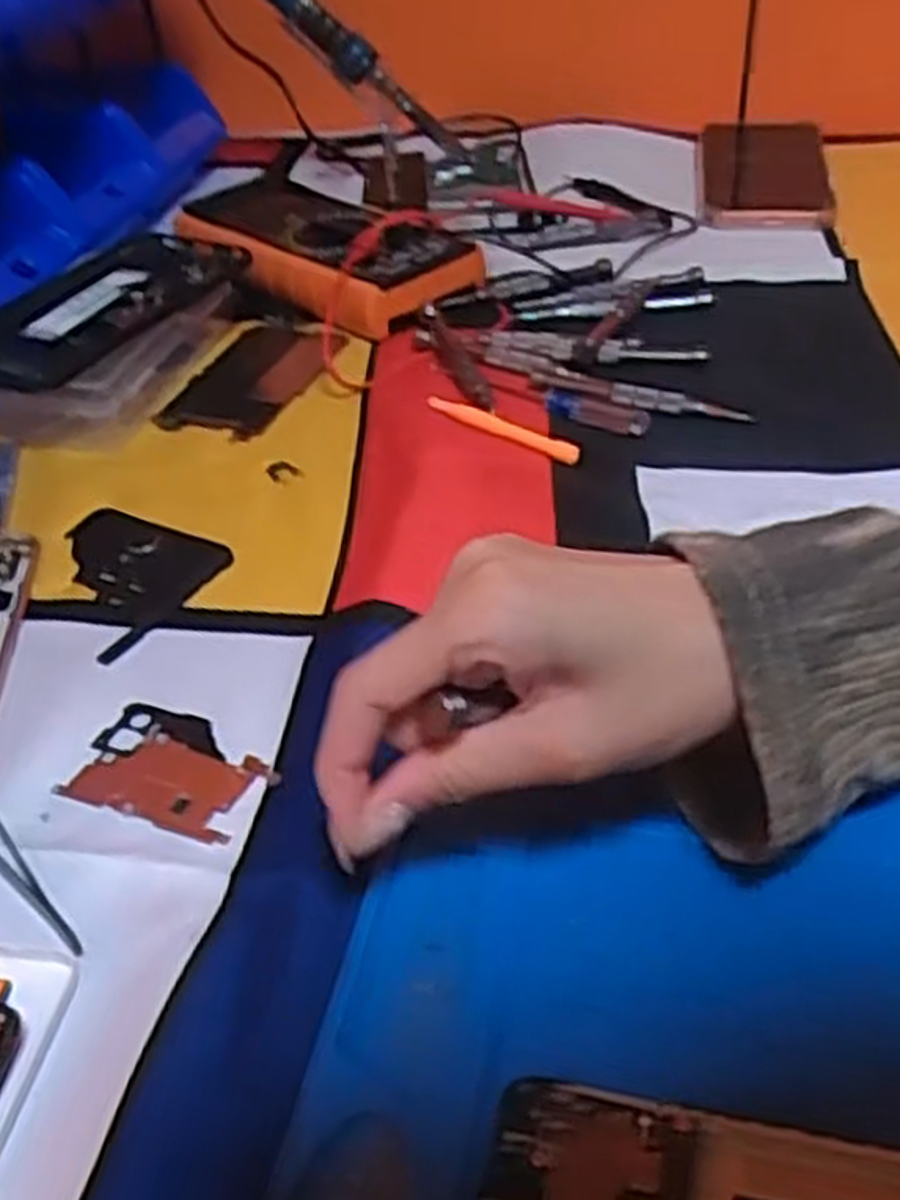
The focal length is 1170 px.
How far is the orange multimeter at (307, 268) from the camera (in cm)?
64.9
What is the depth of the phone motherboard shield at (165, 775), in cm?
37.1
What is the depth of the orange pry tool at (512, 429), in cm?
52.2
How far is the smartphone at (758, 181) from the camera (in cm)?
75.0
